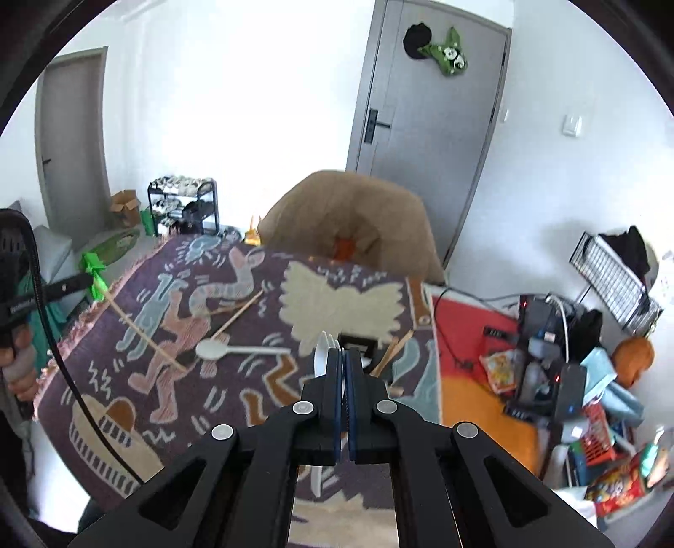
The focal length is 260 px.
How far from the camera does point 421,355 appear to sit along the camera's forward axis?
0.427m

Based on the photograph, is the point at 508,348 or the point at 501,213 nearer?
the point at 508,348

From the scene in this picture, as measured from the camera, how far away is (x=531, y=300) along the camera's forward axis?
386 mm

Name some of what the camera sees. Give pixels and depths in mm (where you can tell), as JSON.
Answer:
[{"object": "white spoon", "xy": [236, 350], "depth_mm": 385}, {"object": "white plastic fork", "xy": [323, 354]}, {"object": "holder", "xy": [358, 344]}]

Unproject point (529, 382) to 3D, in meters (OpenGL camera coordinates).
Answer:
(0.325, -0.160, -0.341)

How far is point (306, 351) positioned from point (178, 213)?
80.15 inches

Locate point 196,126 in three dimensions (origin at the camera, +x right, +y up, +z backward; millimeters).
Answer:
(-1108, 1251, -1459)

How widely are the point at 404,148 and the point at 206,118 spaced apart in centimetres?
144.4

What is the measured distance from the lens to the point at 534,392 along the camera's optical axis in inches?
13.04

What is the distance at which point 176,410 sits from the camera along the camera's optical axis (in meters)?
0.282

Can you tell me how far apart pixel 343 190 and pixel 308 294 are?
374 millimetres

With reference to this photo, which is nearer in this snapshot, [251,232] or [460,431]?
[460,431]

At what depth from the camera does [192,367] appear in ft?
1.126

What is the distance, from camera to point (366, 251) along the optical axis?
735 millimetres

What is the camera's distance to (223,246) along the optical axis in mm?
603

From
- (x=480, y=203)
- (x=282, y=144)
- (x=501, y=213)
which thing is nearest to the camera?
(x=501, y=213)

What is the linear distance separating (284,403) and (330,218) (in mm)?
550

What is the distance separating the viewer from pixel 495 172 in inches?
46.84
